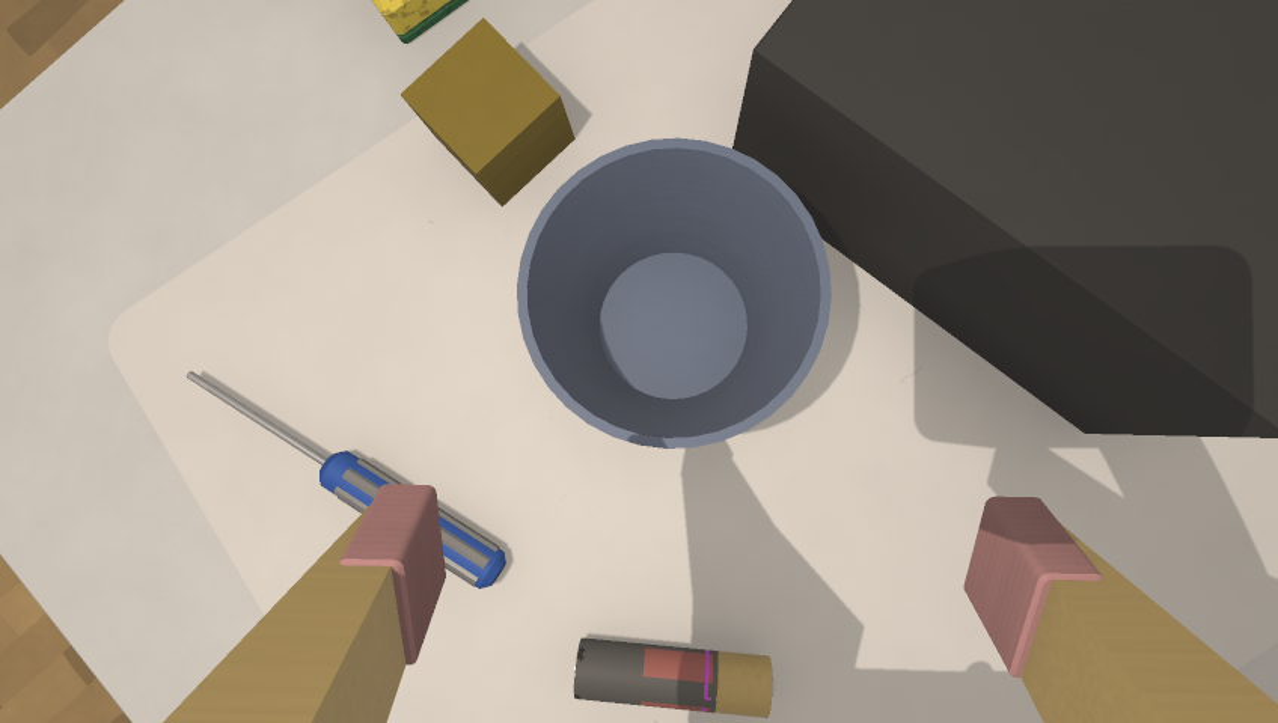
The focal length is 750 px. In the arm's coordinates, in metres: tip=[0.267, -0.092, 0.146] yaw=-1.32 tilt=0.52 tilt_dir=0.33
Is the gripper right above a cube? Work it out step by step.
Cube: pixel (492, 112)
Going straight down, the gripper lands at: (686, 465)
Error right in the image ≈ -0.071 m
Error up in the image ≈ 0.123 m
Image right, in the arm's axes = (cos(yaw), sin(yaw)) = (cos(-1.32), sin(-1.32)) = (0.248, -0.969)
Image up, in the arm's axes = (-sin(yaw), cos(yaw)) = (0.969, 0.248)
Move = error right × image right + error up × image up = -0.071 × (0.248, -0.969) + 0.123 × (0.969, 0.248) = (0.102, 0.099) m
Target = tip + move = (0.267, -0.092) + (0.102, 0.099) = (0.369, 0.007) m
Length of the move = √(0.102² + 0.099²) = 0.142 m
Lined up (within 0.02 m)? 0.142 ≥ 0.02, so no
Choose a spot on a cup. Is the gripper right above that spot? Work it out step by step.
Cup: pixel (674, 292)
Going straight down, the gripper lands at: (686, 465)
Error right in the image ≈ -0.006 m
Error up in the image ≈ 0.066 m
Image right, in the arm's axes = (cos(yaw), sin(yaw)) = (cos(-1.32), sin(-1.32)) = (0.248, -0.969)
Image up, in the arm's axes = (-sin(yaw), cos(yaw)) = (0.969, 0.248)
Move = error right × image right + error up × image up = -0.006 × (0.248, -0.969) + 0.066 × (0.969, 0.248) = (0.062, 0.022) m
Target = tip + move = (0.267, -0.092) + (0.062, 0.022) = (0.329, -0.070) m
Length of the move = √(0.062² + 0.022²) = 0.066 m
Lined up (within 0.02 m)? 0.066 ≥ 0.02, so no
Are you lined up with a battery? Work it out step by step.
Battery: pixel (674, 678)
Going straight down, the gripper lands at: (686, 465)
Error right in the image ≈ -0.004 m
Error up in the image ≈ -0.074 m
Image right, in the arm's axes = (cos(yaw), sin(yaw)) = (cos(-1.32), sin(-1.32)) = (0.248, -0.969)
Image up, in the arm's axes = (-sin(yaw), cos(yaw)) = (0.969, 0.248)
Move = error right × image right + error up × image up = -0.004 × (0.248, -0.969) + (-0.074) × (0.969, 0.248) = (-0.073, -0.014) m
Target = tip + move = (0.267, -0.092) + (-0.073, -0.014) = (0.194, -0.106) m
Length of the move = √((-0.073)² + (-0.014)²) = 0.074 m
Lined up (within 0.02 m)? 0.074 ≥ 0.02, so no
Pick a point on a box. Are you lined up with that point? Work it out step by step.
Box: pixel (1051, 189)
Going straight down, the gripper lands at: (686, 465)
Error right in the image ≈ 0.092 m
Error up in the image ≈ 0.079 m
Image right, in the arm's axes = (cos(yaw), sin(yaw)) = (cos(-1.32), sin(-1.32)) = (0.248, -0.969)
Image up, in the arm's axes = (-sin(yaw), cos(yaw)) = (0.969, 0.248)
Move = error right × image right + error up × image up = 0.092 × (0.248, -0.969) + 0.079 × (0.969, 0.248) = (0.099, -0.070) m
Target = tip + move = (0.267, -0.092) + (0.099, -0.070) = (0.366, -0.162) m
Length of the move = √(0.099² + (-0.070)²) = 0.121 m
Lined up (within 0.02 m)? 0.121 ≥ 0.02, so no
